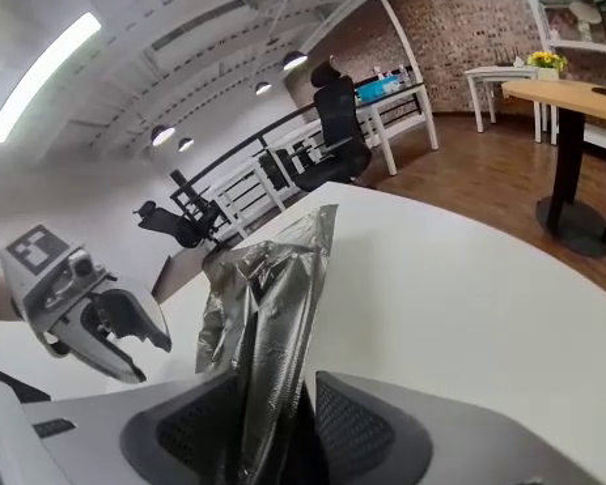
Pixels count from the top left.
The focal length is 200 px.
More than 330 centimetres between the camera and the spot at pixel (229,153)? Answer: No
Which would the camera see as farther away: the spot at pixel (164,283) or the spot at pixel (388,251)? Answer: The spot at pixel (164,283)
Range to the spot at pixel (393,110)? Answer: Around 308 centimetres
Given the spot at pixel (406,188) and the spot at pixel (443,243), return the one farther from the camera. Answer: The spot at pixel (406,188)
